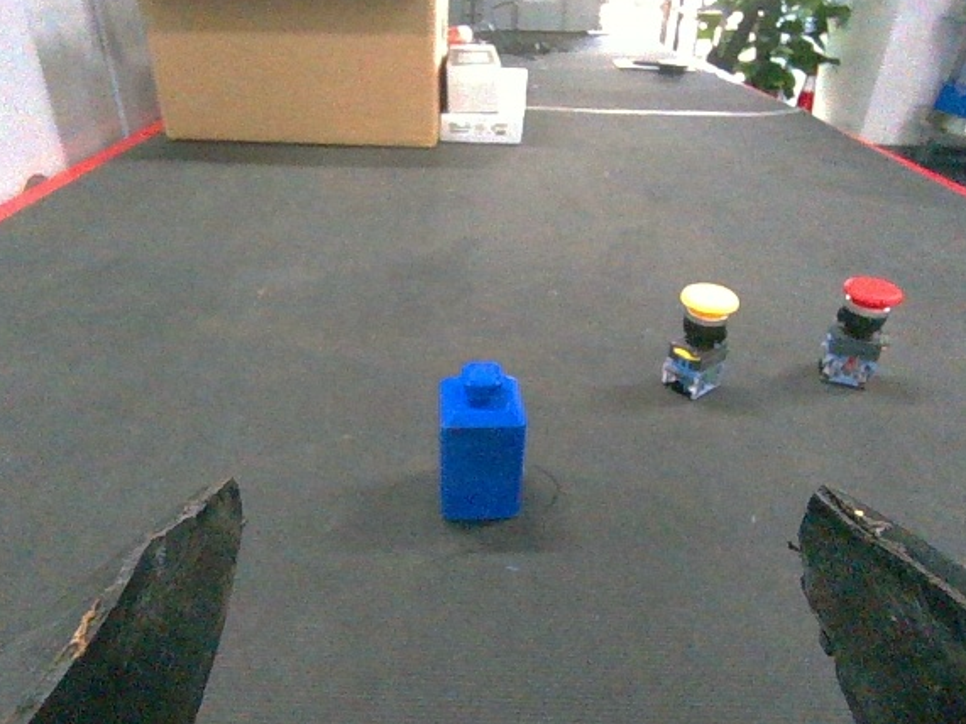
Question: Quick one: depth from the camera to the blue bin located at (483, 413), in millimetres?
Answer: 369

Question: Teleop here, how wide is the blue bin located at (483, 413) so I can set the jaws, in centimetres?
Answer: 4.5

